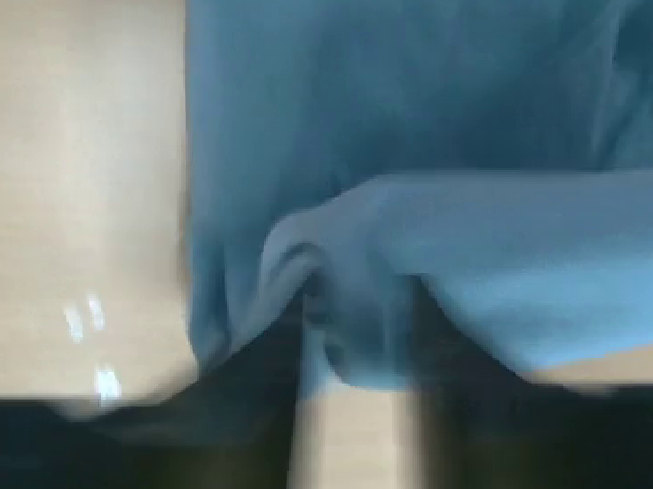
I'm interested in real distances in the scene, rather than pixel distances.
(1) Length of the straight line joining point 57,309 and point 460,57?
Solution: Estimated: 19.8 cm.
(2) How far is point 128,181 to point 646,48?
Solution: About 24.4 cm, straight-line.
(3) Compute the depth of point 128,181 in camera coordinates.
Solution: 27.7 cm.
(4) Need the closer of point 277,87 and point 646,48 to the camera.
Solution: Point 277,87 is closer to the camera.
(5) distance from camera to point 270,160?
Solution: Close to 28.3 cm.
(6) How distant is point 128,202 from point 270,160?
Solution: The distance is about 5.8 cm.
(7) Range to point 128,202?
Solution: That's 28.1 cm.
